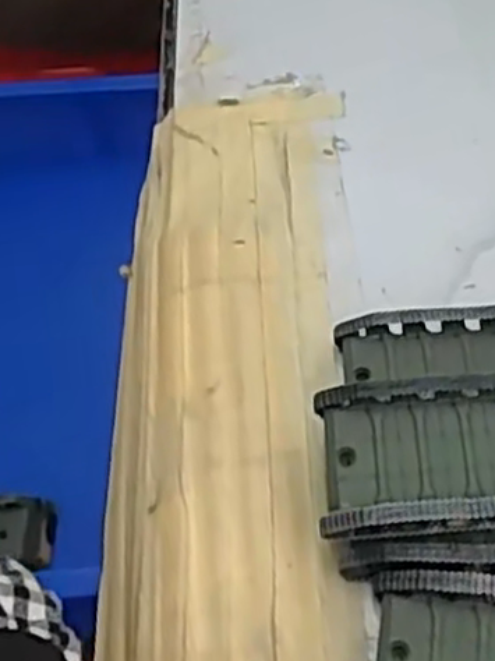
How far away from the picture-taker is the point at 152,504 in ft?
0.972

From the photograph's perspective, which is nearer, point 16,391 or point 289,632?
point 289,632

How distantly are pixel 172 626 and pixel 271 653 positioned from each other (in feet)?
0.095

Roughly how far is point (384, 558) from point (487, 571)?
0.029 metres

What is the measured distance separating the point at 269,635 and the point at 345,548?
0.032 m

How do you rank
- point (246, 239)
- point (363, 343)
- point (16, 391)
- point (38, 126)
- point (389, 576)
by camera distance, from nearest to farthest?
1. point (389, 576)
2. point (363, 343)
3. point (246, 239)
4. point (16, 391)
5. point (38, 126)

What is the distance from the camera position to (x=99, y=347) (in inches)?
24.45

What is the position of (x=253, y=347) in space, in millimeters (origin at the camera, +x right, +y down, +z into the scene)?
(2, 6, 326)

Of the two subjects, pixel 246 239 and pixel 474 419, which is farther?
pixel 246 239

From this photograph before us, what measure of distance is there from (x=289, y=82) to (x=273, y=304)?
12.9 cm

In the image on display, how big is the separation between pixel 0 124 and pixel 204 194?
0.362 meters

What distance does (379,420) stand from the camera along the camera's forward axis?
0.279 metres

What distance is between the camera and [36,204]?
2.269ft

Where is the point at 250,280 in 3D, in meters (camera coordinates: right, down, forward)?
(0.001, -0.019, 0.342)

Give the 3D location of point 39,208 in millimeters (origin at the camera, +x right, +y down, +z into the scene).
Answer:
(-151, -90, 689)

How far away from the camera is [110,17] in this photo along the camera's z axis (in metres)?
0.903

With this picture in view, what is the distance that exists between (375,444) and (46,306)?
16.12 inches

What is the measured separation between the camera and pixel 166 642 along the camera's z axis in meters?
0.271

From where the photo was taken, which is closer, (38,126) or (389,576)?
(389,576)

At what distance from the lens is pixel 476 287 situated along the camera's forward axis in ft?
1.107

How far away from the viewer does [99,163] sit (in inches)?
27.52

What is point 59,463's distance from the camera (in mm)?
601

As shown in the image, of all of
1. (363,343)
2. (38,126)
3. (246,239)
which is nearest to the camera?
(363,343)
